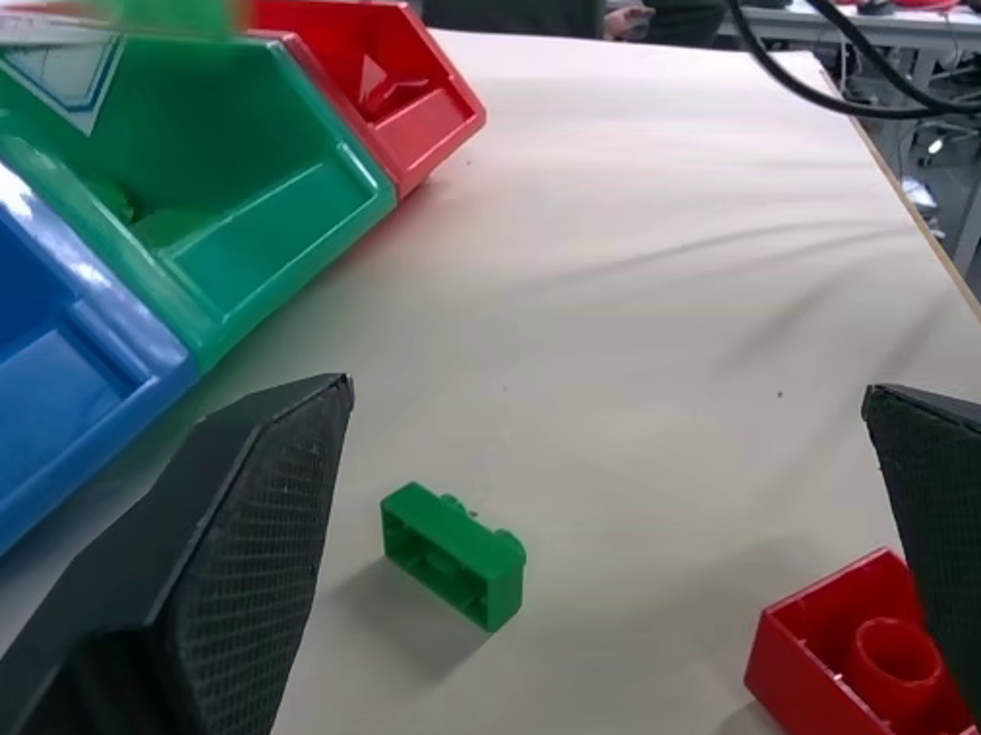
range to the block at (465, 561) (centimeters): 14.6
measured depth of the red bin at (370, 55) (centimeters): 37.0
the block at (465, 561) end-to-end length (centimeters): 3.4
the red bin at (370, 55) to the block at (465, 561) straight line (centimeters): 30.1
